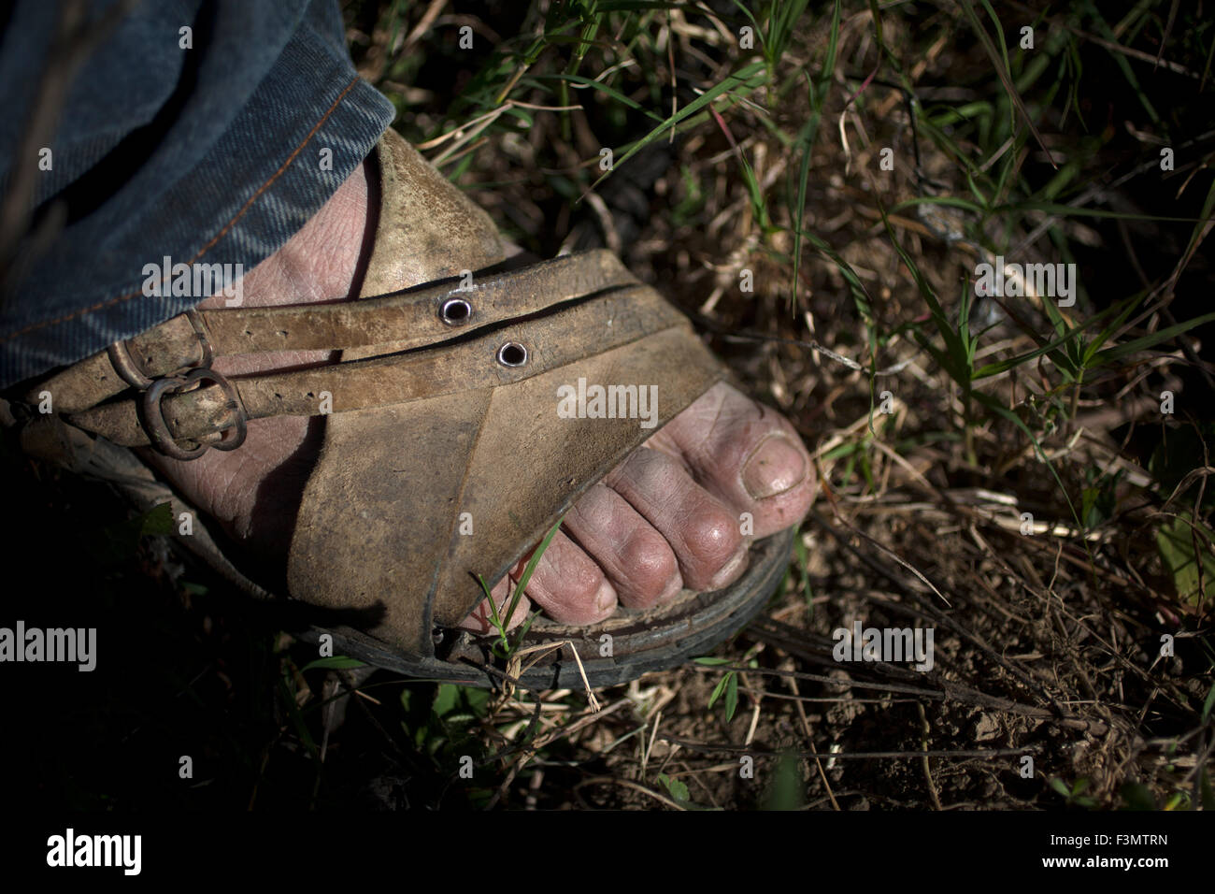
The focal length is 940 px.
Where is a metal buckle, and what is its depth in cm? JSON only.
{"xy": [137, 372], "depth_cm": 26.5}
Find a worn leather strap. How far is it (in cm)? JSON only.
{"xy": [399, 372], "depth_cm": 26.7}
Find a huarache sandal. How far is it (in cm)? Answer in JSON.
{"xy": [423, 434], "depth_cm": 26.9}
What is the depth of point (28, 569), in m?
0.311
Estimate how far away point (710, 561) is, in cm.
29.1
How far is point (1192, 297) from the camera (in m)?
0.387
